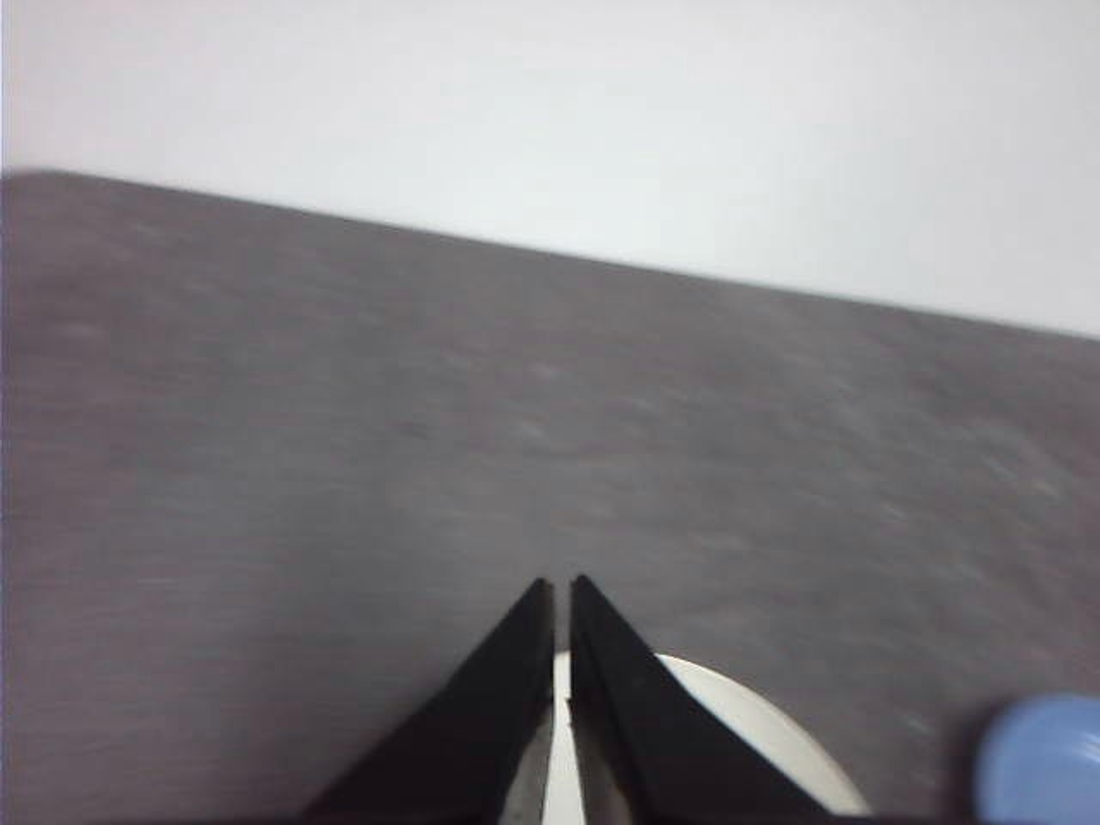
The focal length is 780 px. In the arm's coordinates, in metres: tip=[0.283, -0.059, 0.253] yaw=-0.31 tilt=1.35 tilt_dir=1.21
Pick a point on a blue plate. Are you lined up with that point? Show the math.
Blue plate: pixel (1040, 757)
Where the gripper would land if it went straight down: below the image
Offset right in the image ≈ 0.300 m
Offset up in the image ≈ 0.150 m
Image right, in the arm's axes = (cos(yaw), sin(yaw)) = (cos(-0.31), sin(-0.31)) = (0.952, -0.305)
Image up, in the arm's axes = (-sin(yaw), cos(yaw)) = (0.305, 0.952)
Move = offset right * image right + offset up * image up = 0.300 * (0.952, -0.305) + 0.150 * (0.305, 0.952) = (0.331, 0.051) m
New position = tip + move = (0.283, -0.059) + (0.331, 0.051) = (0.614, -0.008) m
Length of the move = sqrt(0.331^2 + 0.051^2) = 0.335 m
Lined up (within 0.02 m)? 0.335 >= 0.02, so no
